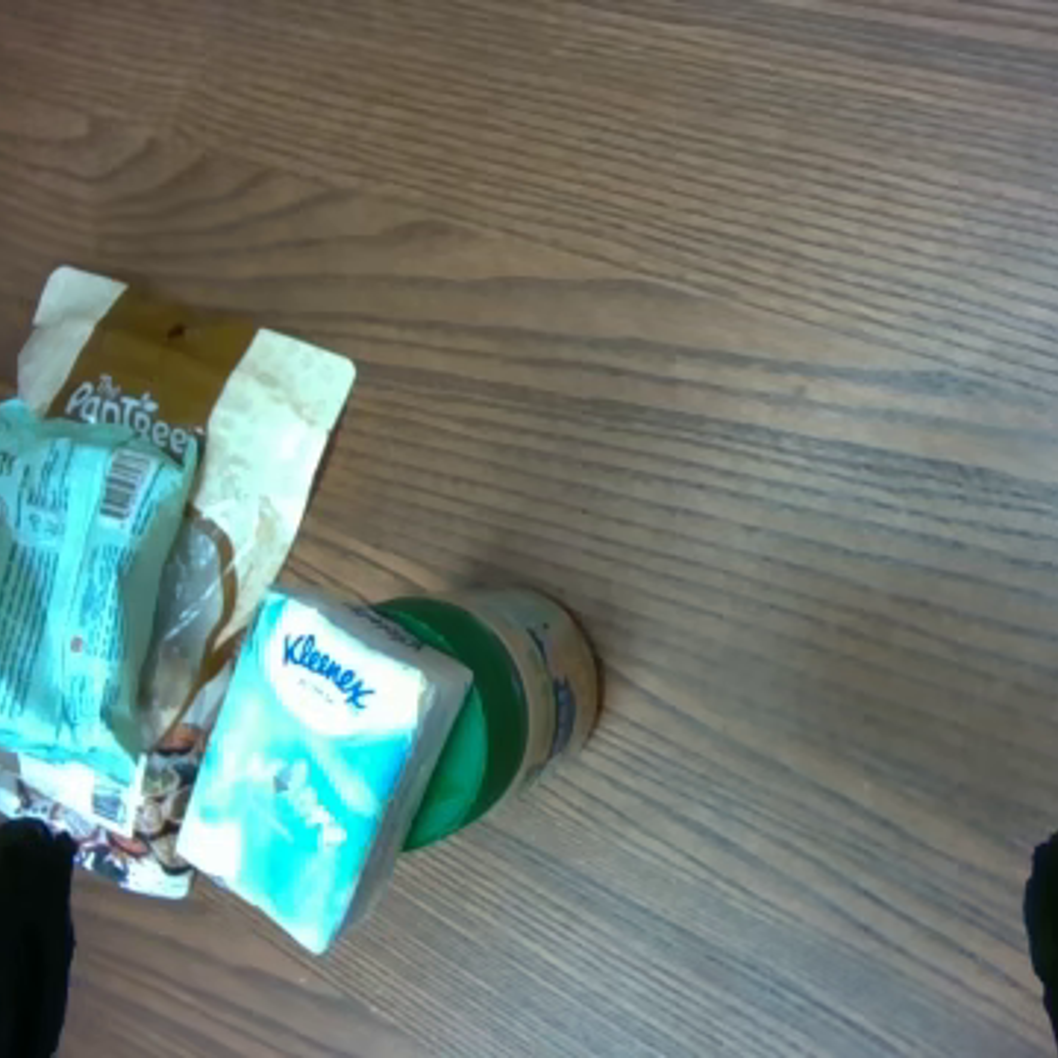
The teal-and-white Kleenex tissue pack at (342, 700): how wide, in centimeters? 5.4
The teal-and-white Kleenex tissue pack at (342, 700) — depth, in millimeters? 222
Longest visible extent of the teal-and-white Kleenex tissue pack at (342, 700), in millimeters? 77
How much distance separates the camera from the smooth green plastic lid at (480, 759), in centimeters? 24.1
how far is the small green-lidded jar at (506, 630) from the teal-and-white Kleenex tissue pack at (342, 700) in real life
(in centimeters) 6.2
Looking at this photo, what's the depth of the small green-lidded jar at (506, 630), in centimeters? 27.3
